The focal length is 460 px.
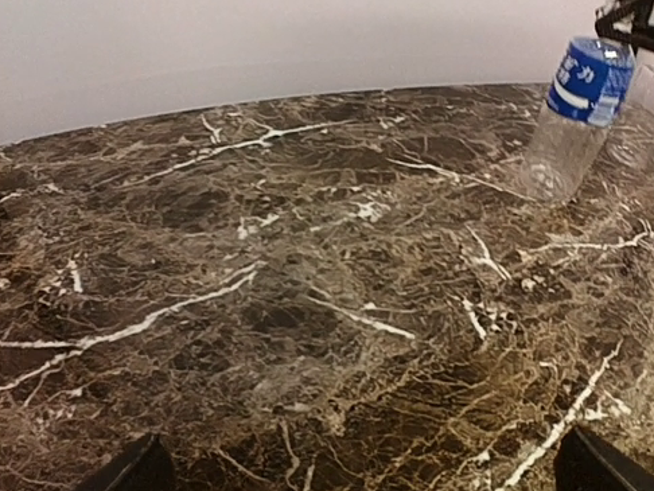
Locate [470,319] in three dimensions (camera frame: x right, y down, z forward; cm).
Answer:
(11.0, 5.8, 34.2)

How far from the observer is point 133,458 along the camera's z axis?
0.08 m

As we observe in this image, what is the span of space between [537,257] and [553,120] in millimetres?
130

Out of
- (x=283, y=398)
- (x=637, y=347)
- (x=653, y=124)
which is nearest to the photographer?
(x=283, y=398)

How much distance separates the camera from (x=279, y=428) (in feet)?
0.89

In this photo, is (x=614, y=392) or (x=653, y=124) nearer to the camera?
(x=614, y=392)

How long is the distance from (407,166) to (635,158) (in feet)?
1.25

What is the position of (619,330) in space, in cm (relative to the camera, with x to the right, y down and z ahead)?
(25.0, 7.7, 33.8)

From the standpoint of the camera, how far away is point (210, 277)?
0.35m

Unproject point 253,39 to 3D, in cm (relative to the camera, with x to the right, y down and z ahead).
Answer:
(-9.6, -26.0, 54.3)

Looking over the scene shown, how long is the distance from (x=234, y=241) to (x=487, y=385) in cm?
23.0

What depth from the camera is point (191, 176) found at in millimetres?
443

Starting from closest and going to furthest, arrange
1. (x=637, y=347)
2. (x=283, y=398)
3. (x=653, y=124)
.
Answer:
(x=283, y=398) < (x=637, y=347) < (x=653, y=124)

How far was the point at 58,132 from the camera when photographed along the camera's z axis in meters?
0.52

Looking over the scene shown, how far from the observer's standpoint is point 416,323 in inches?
13.28

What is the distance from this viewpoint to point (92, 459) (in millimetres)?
238

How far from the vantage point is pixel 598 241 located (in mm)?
421

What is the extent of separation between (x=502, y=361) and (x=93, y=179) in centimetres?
41.2

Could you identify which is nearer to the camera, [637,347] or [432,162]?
[637,347]

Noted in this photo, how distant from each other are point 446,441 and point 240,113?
1.419 ft

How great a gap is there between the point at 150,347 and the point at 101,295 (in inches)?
2.59

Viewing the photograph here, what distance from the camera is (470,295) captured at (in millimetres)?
360

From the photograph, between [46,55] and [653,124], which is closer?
[46,55]
